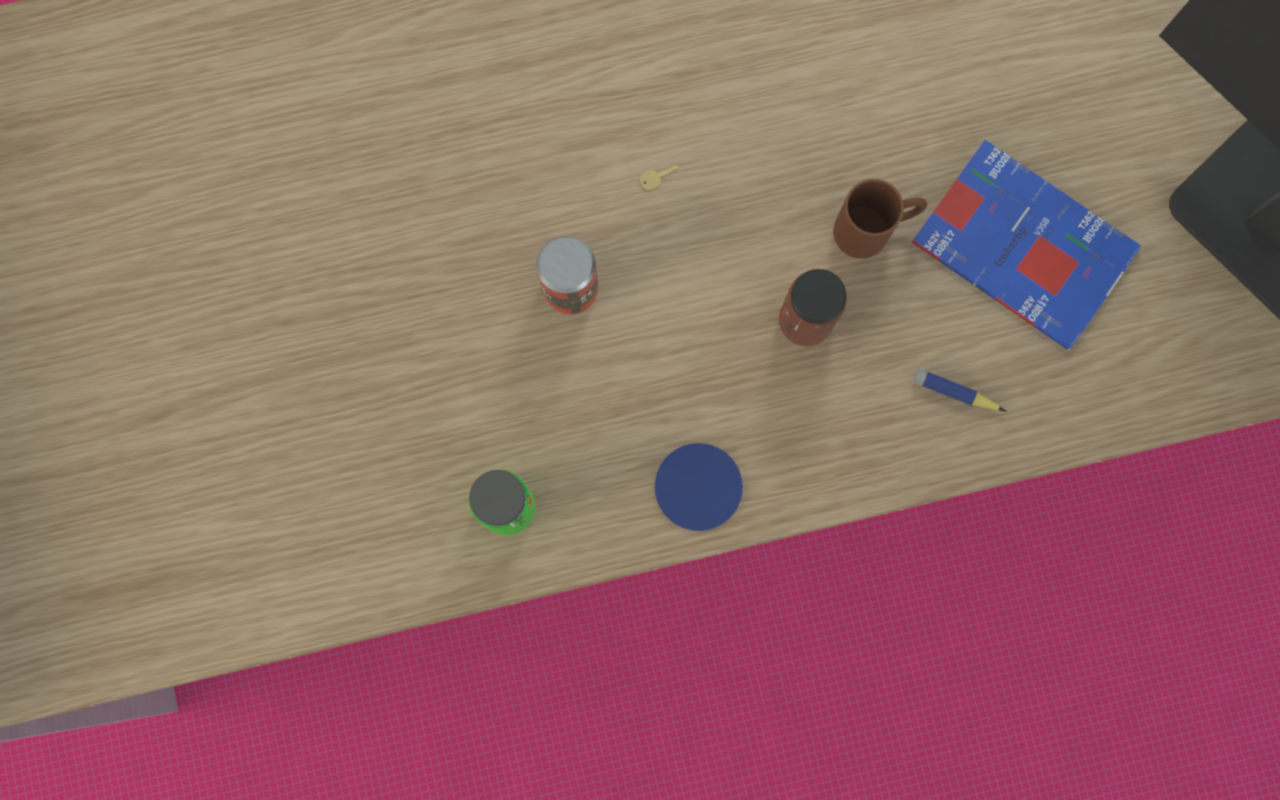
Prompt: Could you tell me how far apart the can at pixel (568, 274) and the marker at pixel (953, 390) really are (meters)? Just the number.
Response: 0.47

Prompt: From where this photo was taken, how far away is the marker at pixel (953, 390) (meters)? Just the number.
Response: 1.78

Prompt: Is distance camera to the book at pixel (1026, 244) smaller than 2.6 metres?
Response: Yep

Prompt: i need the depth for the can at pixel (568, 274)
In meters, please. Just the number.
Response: 1.69

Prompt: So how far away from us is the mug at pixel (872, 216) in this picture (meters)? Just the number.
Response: 1.83

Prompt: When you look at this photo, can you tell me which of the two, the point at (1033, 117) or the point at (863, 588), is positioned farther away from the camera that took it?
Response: point at (863, 588)

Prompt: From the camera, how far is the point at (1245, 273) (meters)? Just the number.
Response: 1.81

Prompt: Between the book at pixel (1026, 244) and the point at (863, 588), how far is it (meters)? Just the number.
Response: 0.98

